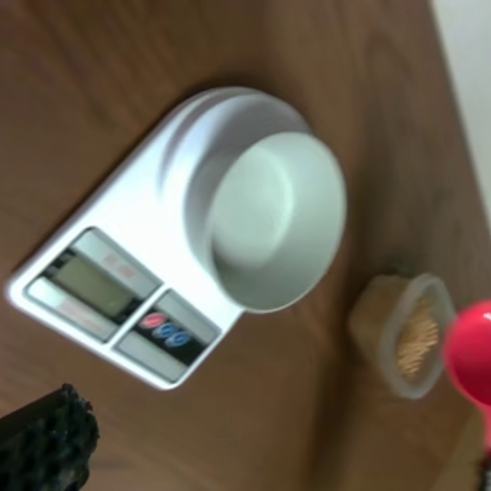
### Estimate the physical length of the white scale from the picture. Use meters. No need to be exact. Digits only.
0.20

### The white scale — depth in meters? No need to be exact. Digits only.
0.30

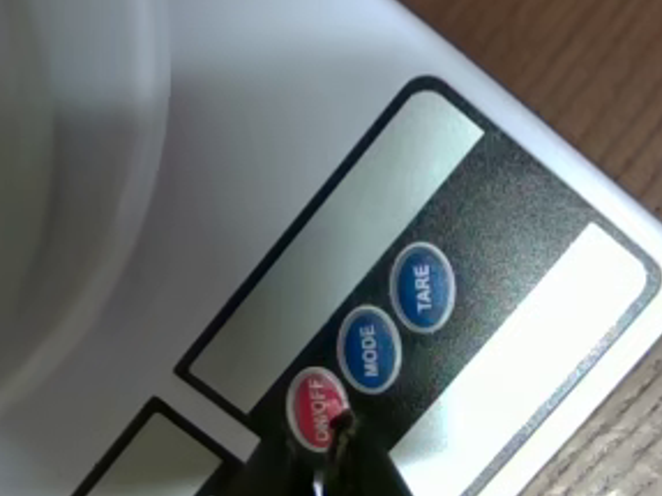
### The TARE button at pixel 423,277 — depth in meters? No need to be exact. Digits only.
0.13

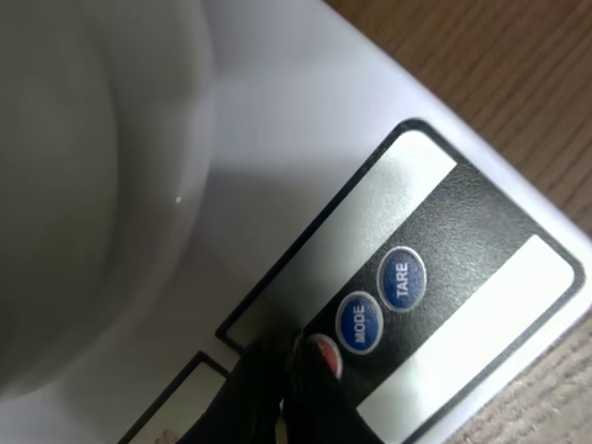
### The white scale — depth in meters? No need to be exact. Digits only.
0.09

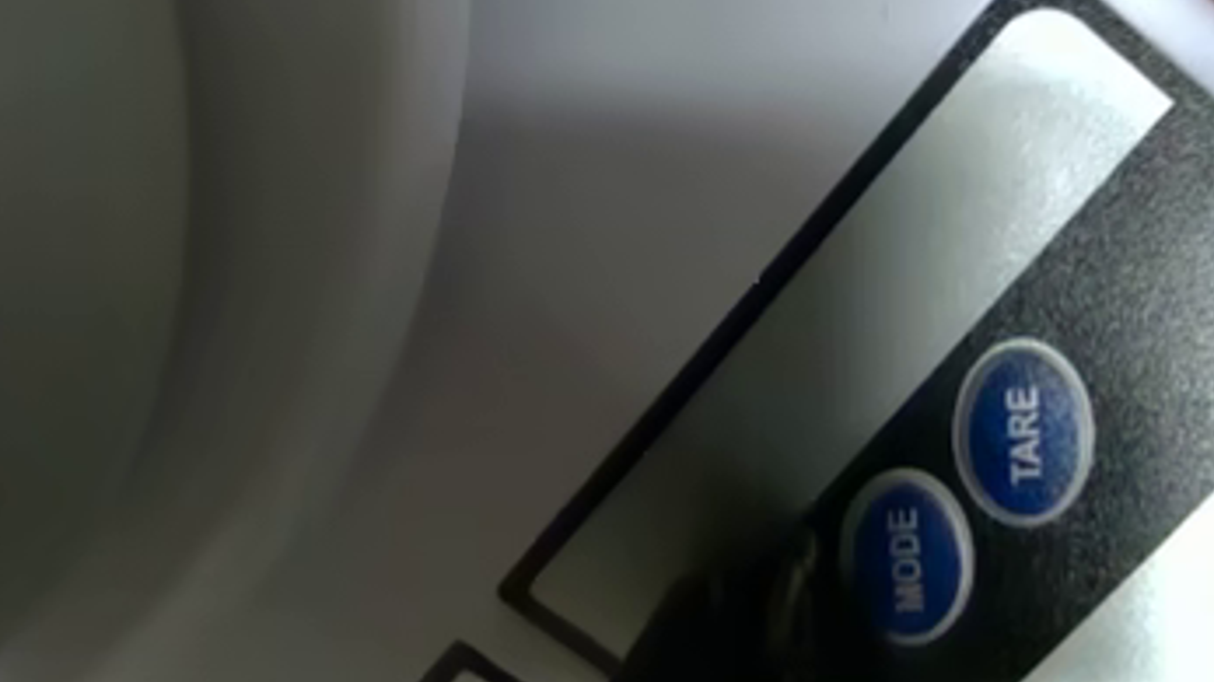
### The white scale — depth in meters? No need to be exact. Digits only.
0.09

